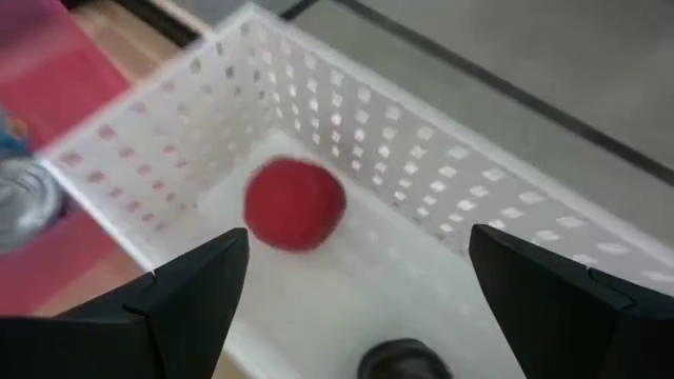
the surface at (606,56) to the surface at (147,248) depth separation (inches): 56.3
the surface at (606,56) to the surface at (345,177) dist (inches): 74.3
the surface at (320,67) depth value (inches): 8.1
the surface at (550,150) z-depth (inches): 53.1
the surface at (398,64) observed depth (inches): 60.9
